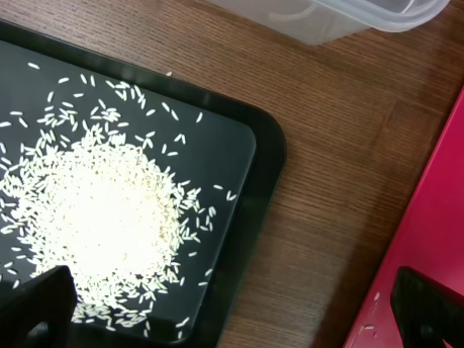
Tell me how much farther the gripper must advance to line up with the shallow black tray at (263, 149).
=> 12.6 cm.
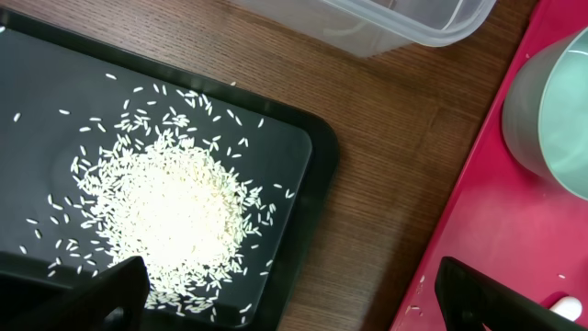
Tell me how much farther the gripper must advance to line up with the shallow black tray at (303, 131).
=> 13.1 cm.
